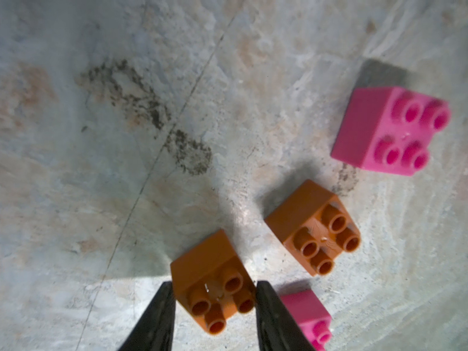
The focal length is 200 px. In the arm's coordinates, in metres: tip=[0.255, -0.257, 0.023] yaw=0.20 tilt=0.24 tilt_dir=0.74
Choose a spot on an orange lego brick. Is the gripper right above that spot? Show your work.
Orange lego brick: pixel (311, 224)
Going straight down, the gripper lands at: (213, 289)
Gap right in the picture ≈ 0.045 m
Gap up in the picture ≈ 0.031 m
Picture right, in the arm's axes = (cos(yaw), sin(yaw)) = (cos(0.20), sin(0.20)) = (0.980, 0.199)
Picture up, in the arm's axes = (-sin(yaw), cos(yaw)) = (-0.199, 0.980)
Move = gap right × picture right + gap up × picture up = 0.045 × (0.980, 0.199) + 0.031 × (-0.199, 0.980) = (0.038, 0.039) m
New position = tip + move = (0.255, -0.257) + (0.038, 0.039) = (0.293, -0.218) m
Distance to move = √(0.038² + 0.039²) = 0.054 m
Lined up (within 0.02 m)? 0.054 ≥ 0.02, so no
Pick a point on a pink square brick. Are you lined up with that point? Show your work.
Pink square brick: pixel (393, 118)
Going straight down, the gripper lands at: (213, 289)
Gap right in the picture ≈ 0.073 m
Gap up in the picture ≈ 0.074 m
Picture right, in the arm's axes = (cos(yaw), sin(yaw)) = (cos(0.20), sin(0.20)) = (0.980, 0.199)
Picture up, in the arm's axes = (-sin(yaw), cos(yaw)) = (-0.199, 0.980)
Move = gap right × picture right + gap up × picture up = 0.073 × (0.980, 0.199) + 0.074 × (-0.199, 0.980) = (0.057, 0.087) m
New position = tip + move = (0.255, -0.257) + (0.057, 0.087) = (0.312, -0.170) m
Distance to move = √(0.057² + 0.087²) = 0.104 m
Lined up (within 0.02 m)? 0.104 ≥ 0.02, so no
